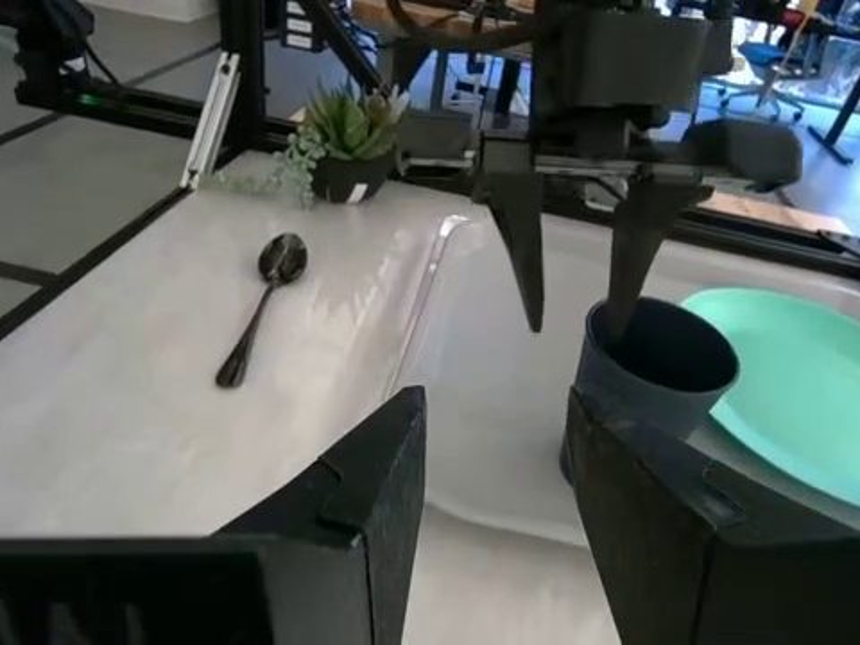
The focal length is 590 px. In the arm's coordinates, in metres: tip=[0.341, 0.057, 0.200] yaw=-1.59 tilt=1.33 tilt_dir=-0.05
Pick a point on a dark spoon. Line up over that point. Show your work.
Dark spoon: at (285, 251)
Spot straight below the gripper: below the image
Gap right in the image ≈ -0.129 m
Gap up in the image ≈ 0.358 m
Image right, in the arm's axes = (cos(yaw), sin(yaw)) = (cos(-1.59), sin(-1.59)) = (-0.019, -1.000)
Image up, in the arm's axes = (-sin(yaw), cos(yaw)) = (1.000, -0.019)
Move = gap right · image right + gap up · image up = -0.129 · (-0.019, -1.000) + 0.358 · (1.000, -0.019) = (0.360, 0.122) m
New position = tip + move = (0.341, 0.057) + (0.360, 0.122) = (0.701, 0.179) m
Length of the move = √(0.360² + 0.122²) = 0.380 m
Lined up to begin with (within 0.02 m)? 0.380 ≥ 0.02, so no
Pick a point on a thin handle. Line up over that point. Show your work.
Thin handle: at (230, 377)
Spot straight below the gripper: below the image
Gap right in the image ≈ -0.133 m
Gap up in the image ≈ 0.220 m
Image right, in the arm's axes = (cos(yaw), sin(yaw)) = (cos(-1.59), sin(-1.59)) = (-0.019, -1.000)
Image up, in the arm's axes = (-sin(yaw), cos(yaw)) = (1.000, -0.019)
Move = gap right · image right + gap up · image up = -0.133 · (-0.019, -1.000) + 0.220 · (1.000, -0.019) = (0.223, 0.129) m
New position = tip + move = (0.341, 0.057) + (0.223, 0.129) = (0.564, 0.186) m
Length of the move = √(0.223² + 0.129²) = 0.258 m
Lined up to begin with (within 0.02 m)? 0.258 ≥ 0.02, so no
